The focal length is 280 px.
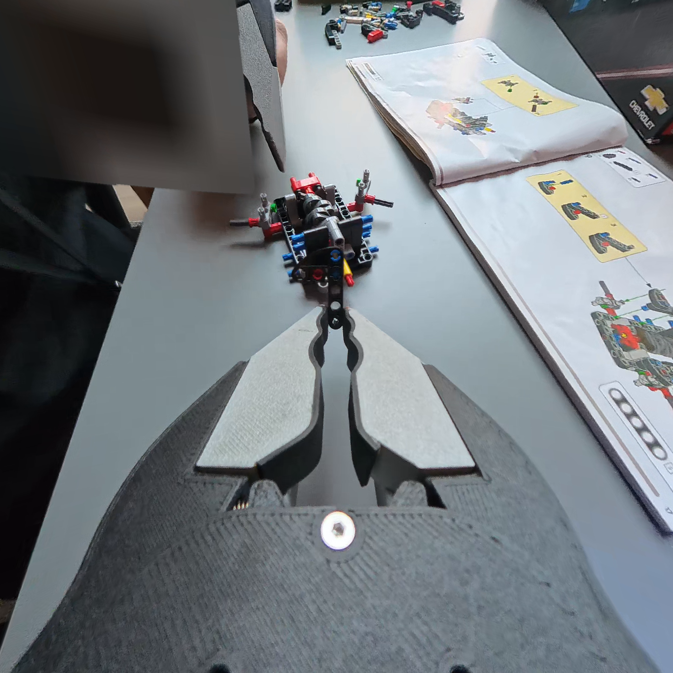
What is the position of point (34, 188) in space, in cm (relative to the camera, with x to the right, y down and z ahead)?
(-22.6, -11.1, 21.2)

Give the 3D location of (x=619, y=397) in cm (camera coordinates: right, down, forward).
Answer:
(16.3, 3.5, 16.3)

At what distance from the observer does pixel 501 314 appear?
19.6 cm

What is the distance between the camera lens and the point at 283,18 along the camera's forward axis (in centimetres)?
43.9

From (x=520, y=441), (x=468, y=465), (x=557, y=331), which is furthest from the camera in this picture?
(x=557, y=331)

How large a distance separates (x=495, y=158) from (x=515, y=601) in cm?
30.5

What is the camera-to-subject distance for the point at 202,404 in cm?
8.0

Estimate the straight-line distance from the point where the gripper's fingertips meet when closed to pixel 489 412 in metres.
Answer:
0.11

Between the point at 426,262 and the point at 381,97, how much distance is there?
0.751 feet

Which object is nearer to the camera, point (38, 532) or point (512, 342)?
point (512, 342)

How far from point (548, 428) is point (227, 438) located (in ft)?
0.58

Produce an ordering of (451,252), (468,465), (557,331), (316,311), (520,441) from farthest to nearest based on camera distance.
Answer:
(451,252) > (557,331) > (520,441) > (316,311) > (468,465)

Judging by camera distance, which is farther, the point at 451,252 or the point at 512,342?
the point at 451,252

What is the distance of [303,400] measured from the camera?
81mm

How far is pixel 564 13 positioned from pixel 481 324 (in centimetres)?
51.4

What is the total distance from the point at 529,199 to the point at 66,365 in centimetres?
38.8

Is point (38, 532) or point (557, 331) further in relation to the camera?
point (38, 532)

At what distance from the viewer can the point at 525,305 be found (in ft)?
0.63

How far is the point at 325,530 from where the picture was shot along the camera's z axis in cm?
5.0

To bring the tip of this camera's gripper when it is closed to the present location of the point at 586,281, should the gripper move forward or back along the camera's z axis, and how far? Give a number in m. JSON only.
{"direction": "forward", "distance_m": 0.047}

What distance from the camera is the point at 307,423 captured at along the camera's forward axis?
0.07 metres

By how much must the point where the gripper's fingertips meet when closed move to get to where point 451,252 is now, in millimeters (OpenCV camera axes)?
(91, -52, 69)

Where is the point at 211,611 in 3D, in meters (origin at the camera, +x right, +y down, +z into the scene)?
(-0.018, 0.040, 0.041)

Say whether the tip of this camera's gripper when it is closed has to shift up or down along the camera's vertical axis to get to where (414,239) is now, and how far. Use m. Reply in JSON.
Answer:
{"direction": "up", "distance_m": 0.064}

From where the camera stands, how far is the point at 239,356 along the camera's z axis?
18.7 cm

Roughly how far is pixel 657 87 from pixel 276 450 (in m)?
0.45

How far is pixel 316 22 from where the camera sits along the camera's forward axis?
426 millimetres
